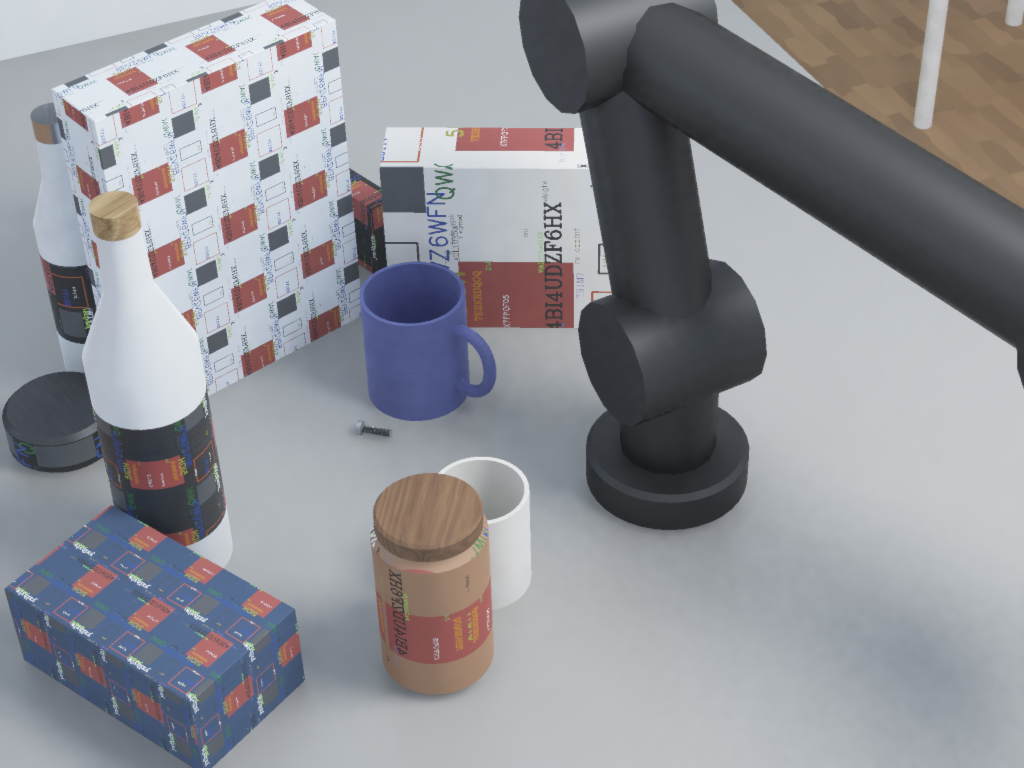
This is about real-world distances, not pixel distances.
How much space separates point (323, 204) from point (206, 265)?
0.109 meters

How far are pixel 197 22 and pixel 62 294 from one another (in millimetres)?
574

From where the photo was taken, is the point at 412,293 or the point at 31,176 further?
the point at 31,176

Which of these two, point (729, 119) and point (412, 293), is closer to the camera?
point (729, 119)

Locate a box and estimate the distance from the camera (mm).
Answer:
[157, 636], 1216 mm

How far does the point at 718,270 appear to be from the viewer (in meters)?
1.326

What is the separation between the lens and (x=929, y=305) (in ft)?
5.150

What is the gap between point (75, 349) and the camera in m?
1.500

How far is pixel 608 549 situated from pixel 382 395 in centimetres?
22.7

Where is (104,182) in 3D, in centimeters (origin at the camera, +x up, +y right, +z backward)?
(14.0, -28.3, -133.5)

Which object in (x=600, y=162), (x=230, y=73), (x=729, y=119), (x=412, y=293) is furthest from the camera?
(x=412, y=293)

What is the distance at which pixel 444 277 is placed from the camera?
1472 millimetres

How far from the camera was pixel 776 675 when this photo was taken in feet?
4.171

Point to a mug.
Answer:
(423, 352)

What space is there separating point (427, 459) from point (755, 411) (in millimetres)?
255

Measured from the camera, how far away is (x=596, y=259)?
1512mm

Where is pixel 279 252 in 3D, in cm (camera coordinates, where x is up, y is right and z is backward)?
(10.1, -17.9, -147.8)

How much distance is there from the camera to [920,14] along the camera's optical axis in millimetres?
3336

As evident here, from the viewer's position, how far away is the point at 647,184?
1.259 metres
